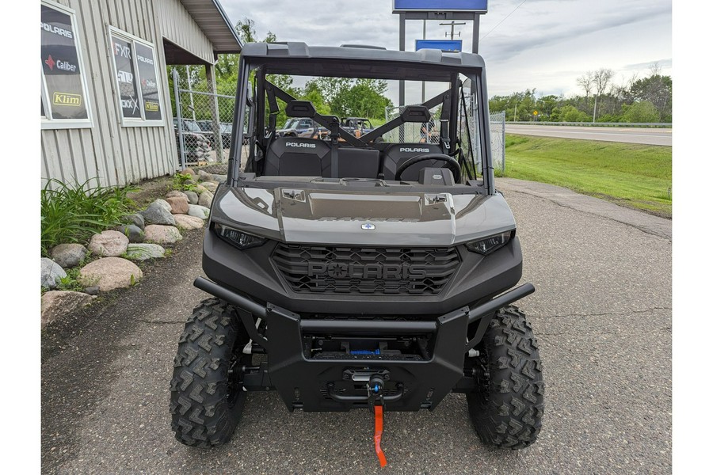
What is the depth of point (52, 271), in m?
4.00
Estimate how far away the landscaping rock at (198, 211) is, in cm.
708.2
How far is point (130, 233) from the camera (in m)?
5.32
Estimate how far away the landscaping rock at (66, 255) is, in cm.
441.0
